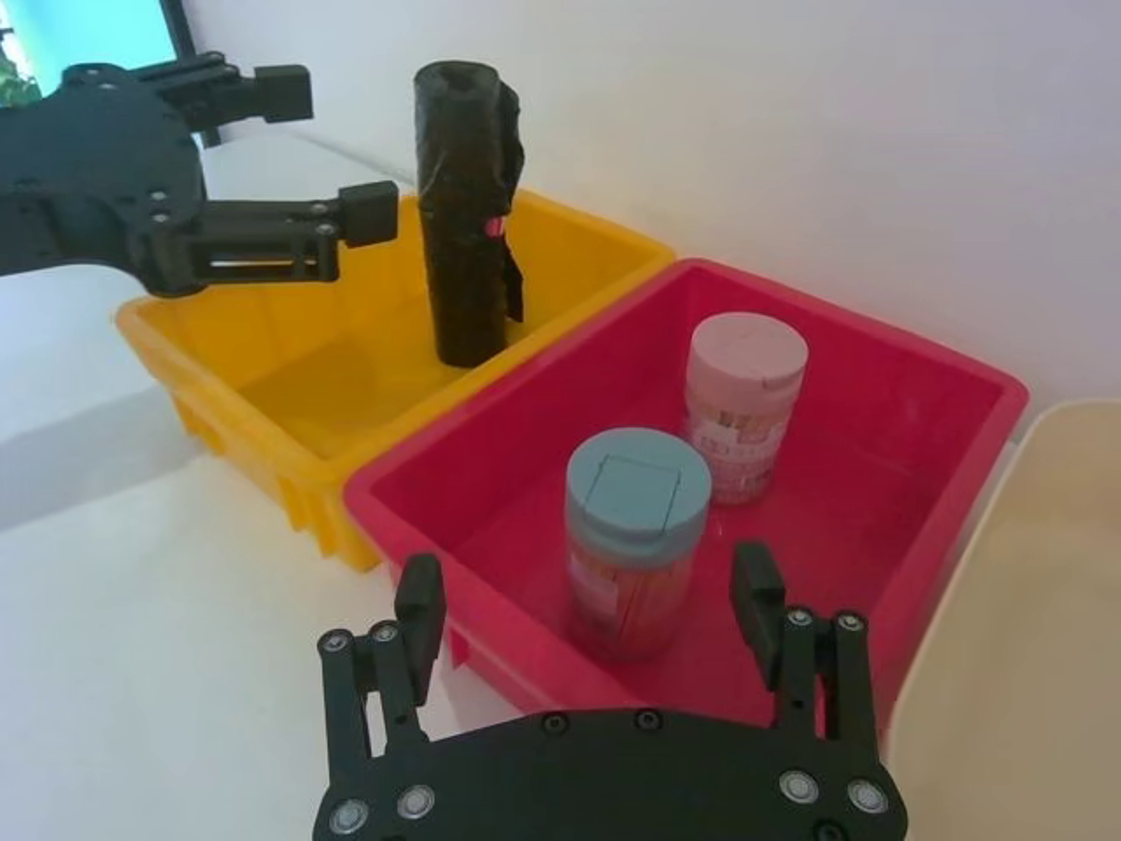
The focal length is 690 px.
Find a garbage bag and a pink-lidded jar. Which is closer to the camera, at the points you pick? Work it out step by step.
Garbage bag: at (465, 211), depth ~ 34.1 cm
Pink-lidded jar: at (745, 395), depth ~ 28.3 cm
Comparison: 28.3 < 34.1
Closer: pink-lidded jar
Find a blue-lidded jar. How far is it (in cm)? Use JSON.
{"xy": [636, 526], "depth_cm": 21.6}
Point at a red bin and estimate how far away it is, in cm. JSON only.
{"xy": [876, 342], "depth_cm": 32.6}
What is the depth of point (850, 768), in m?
0.101
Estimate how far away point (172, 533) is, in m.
0.316
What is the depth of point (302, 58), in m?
0.641
